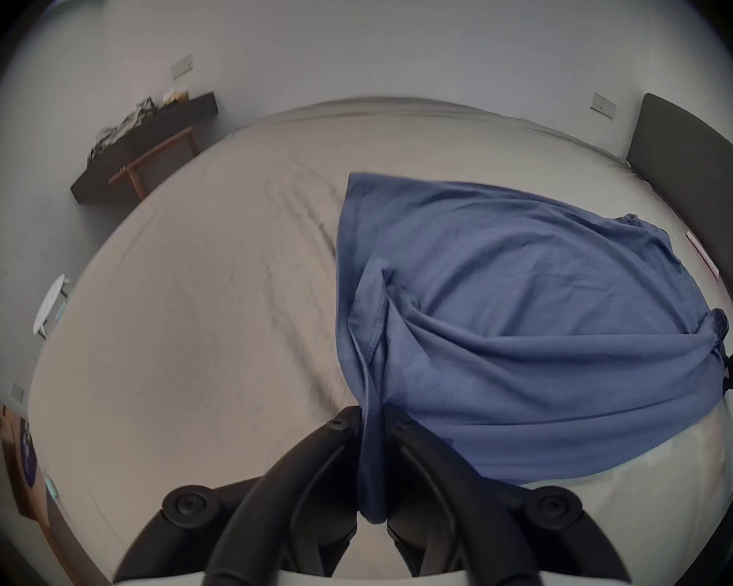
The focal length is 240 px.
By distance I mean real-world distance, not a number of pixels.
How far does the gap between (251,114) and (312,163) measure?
105.2 centimetres

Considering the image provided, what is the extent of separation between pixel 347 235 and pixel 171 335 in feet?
0.697

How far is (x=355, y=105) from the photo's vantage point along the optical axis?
31.67 inches

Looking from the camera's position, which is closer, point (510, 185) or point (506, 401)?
point (506, 401)

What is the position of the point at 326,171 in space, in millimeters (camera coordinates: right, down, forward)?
(-66, -202, 369)

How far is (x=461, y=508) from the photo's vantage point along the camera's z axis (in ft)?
0.135

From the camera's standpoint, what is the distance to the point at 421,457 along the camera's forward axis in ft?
0.213

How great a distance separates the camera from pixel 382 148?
0.428 meters

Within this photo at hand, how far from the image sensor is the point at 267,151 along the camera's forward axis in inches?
19.63

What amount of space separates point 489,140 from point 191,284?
0.685 m

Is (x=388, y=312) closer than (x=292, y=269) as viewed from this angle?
Yes

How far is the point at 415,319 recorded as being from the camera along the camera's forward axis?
0.176m

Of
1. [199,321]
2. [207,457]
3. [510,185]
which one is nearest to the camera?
[207,457]

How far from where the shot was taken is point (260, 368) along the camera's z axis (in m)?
0.169

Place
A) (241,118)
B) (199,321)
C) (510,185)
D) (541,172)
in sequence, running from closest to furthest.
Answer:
(199,321), (510,185), (541,172), (241,118)

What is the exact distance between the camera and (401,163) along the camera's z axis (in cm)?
37.6

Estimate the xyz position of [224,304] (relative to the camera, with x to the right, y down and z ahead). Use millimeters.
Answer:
(-138, 10, 210)

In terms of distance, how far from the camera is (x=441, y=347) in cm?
15.9

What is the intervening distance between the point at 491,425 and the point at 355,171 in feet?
1.243

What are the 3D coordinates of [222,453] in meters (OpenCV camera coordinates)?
(-0.104, 0.113, 0.127)

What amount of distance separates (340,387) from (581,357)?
0.192 metres

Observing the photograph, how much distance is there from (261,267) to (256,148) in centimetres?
50.1
